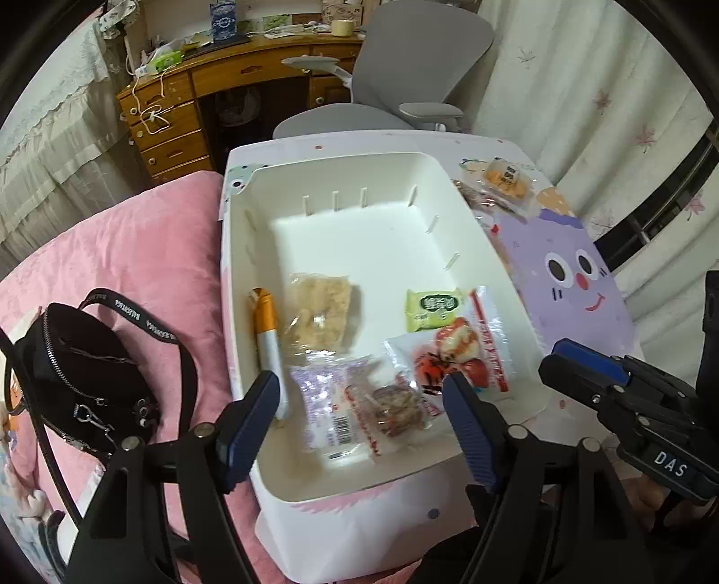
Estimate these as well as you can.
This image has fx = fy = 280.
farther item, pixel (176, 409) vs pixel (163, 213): pixel (163, 213)
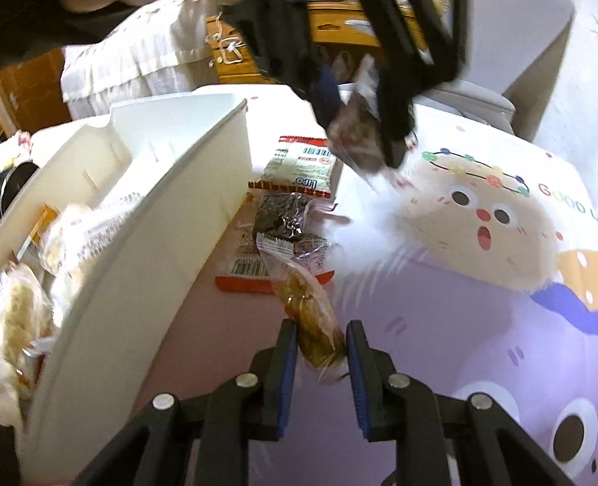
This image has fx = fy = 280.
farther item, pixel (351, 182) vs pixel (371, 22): pixel (351, 182)
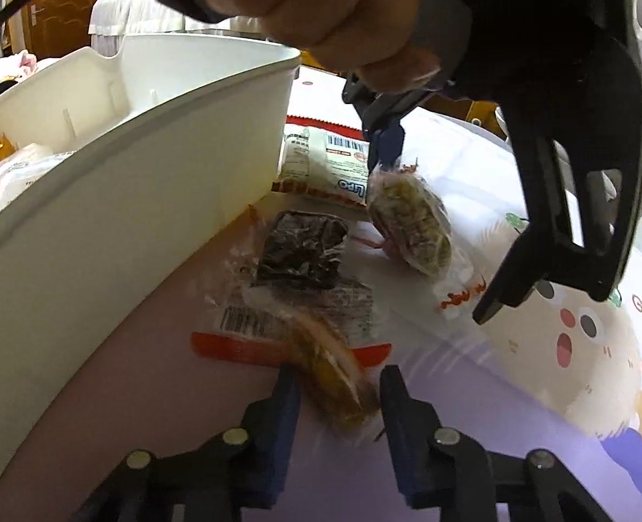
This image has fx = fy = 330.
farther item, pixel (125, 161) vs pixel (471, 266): pixel (471, 266)
